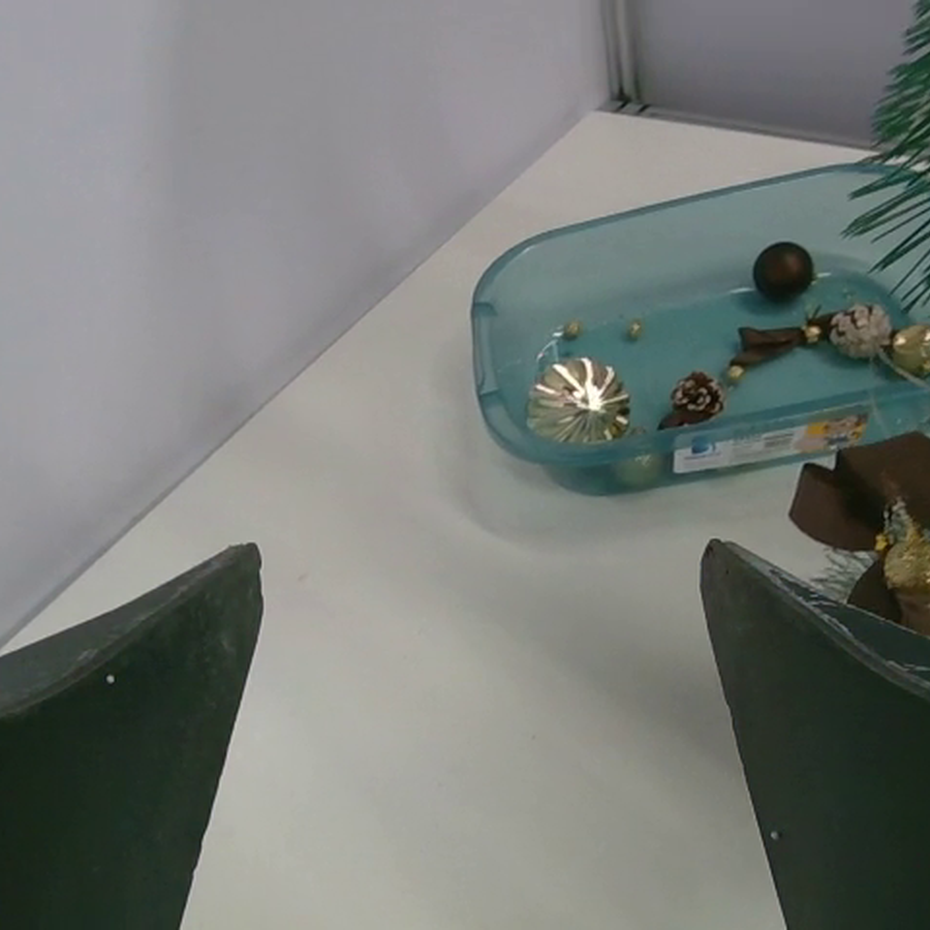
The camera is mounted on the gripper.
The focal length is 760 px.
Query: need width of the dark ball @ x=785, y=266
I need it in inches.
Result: Close to 1.8 in.
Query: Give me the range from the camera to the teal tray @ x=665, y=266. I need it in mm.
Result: 646 mm.
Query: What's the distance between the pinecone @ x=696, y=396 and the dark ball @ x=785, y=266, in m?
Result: Approximately 0.150 m.
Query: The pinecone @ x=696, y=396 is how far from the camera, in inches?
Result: I'd say 21.8 in.
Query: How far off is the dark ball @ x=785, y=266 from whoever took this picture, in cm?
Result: About 60.7 cm from the camera.
